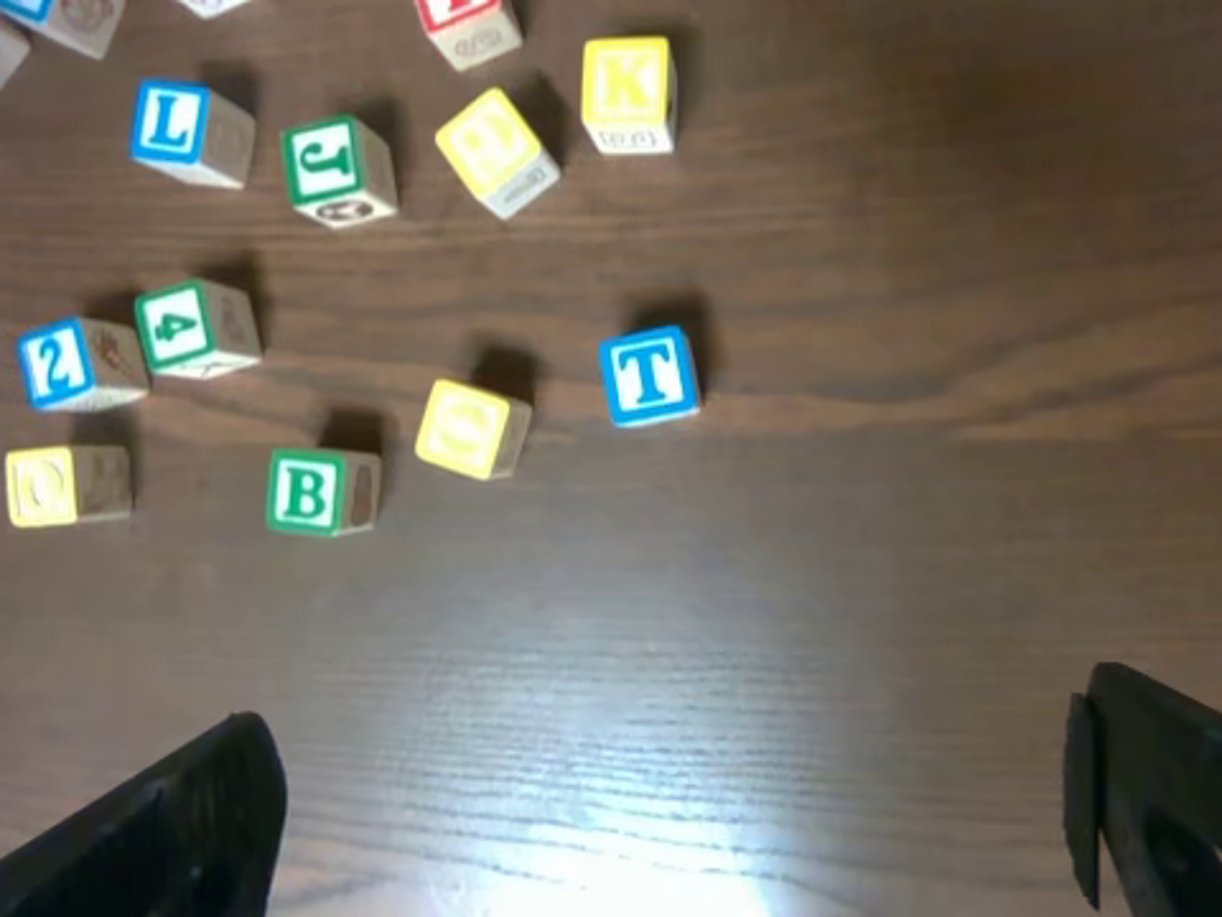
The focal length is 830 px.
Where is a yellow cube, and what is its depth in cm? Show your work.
Position in the image: (469, 424)
Edges: (424, 416), (521, 447)
Size in pixels = √((521 − 424)² + (447 − 416)²) = 102 px
Physical size ≈ 3.7 cm
Distance from the camera = focal length × physical size / size in pixels = 830 × 3.7 / 102 = 30.1 cm
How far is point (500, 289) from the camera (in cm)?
32.8
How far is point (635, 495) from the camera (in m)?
0.321
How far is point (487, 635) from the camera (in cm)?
33.0
